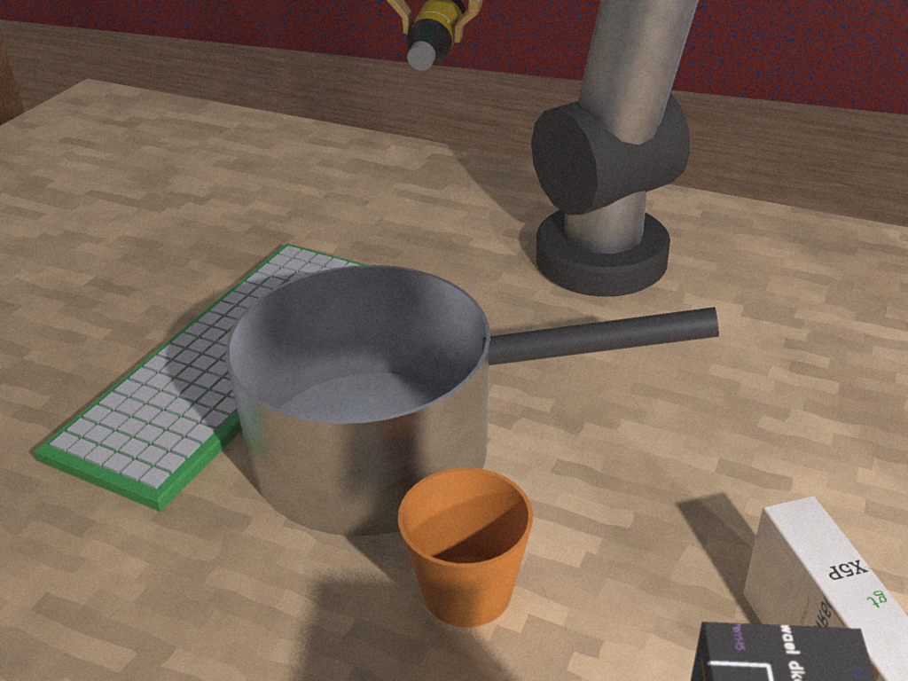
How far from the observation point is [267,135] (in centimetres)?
131.8

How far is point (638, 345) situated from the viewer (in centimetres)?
74.3

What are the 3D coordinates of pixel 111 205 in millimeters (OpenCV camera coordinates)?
(-399, -157, 1178)

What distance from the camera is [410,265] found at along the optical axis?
1059 mm

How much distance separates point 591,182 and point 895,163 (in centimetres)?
219.3

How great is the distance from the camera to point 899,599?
701mm

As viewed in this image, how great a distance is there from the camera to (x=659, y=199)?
1.159 m

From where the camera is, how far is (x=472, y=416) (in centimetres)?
75.0

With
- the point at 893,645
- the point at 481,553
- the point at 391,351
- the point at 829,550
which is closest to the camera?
the point at 893,645

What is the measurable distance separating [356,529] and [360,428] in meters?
0.103

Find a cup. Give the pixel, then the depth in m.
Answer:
(465, 534), 0.727 m

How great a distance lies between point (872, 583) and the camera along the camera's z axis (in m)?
0.604

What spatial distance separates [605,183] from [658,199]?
25.3 centimetres

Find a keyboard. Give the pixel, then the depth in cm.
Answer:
(173, 400), 86.8 cm

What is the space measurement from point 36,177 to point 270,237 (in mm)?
344

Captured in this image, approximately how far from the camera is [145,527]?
0.772 meters

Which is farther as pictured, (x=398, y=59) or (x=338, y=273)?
(x=398, y=59)

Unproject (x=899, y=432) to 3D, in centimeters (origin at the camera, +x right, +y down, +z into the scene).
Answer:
(36.8, 7.6, 83.6)

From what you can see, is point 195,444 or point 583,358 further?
point 583,358
